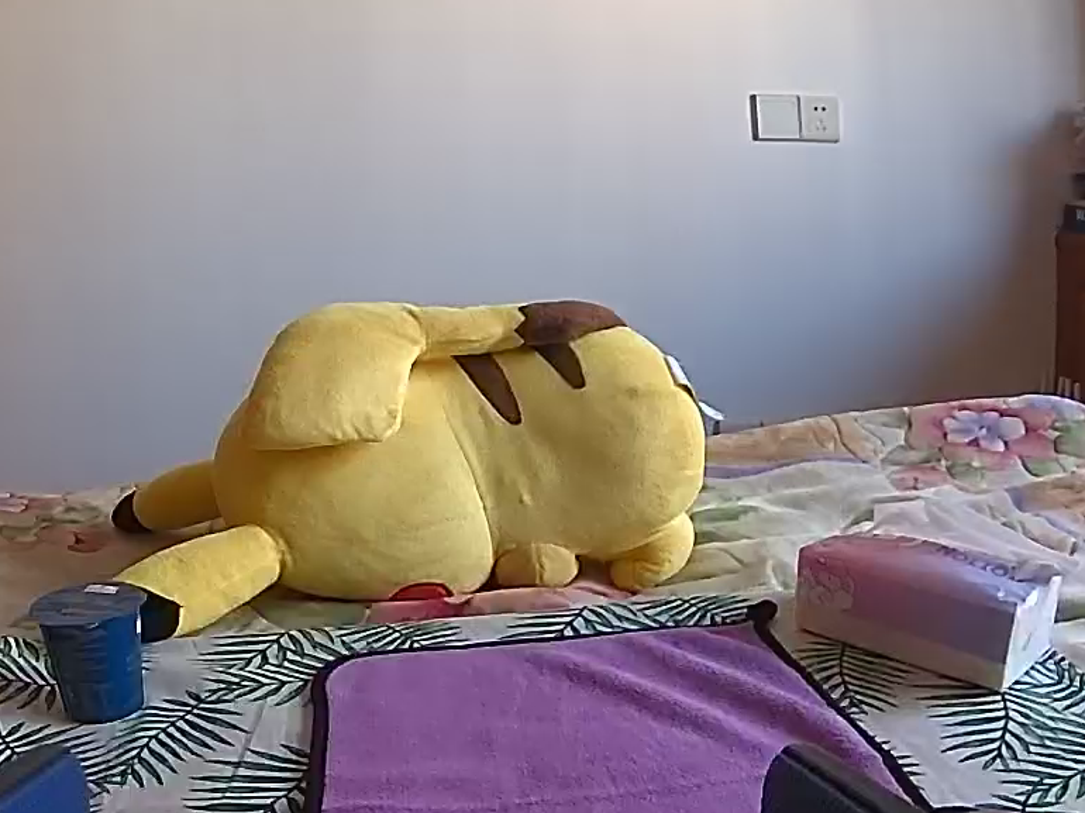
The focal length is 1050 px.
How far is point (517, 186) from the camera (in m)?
1.741
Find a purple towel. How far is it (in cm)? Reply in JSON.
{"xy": [489, 784], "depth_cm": 49.0}
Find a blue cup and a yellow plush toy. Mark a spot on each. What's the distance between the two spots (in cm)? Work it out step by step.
Blue cup: pixel (89, 626), depth ≈ 55.4 cm
Yellow plush toy: pixel (395, 447), depth ≈ 76.3 cm
Offset in the image plane ≈ 19.5 cm
Depth offset = 76.3 - 55.4 = 20.9 cm
Distance = √(offset in the image plane² + depth offset²) = √(19.5² + 20.9²) = 28.6 cm
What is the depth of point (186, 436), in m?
1.838
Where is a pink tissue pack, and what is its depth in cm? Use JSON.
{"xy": [958, 613], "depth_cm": 55.2}
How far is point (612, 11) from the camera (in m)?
1.661
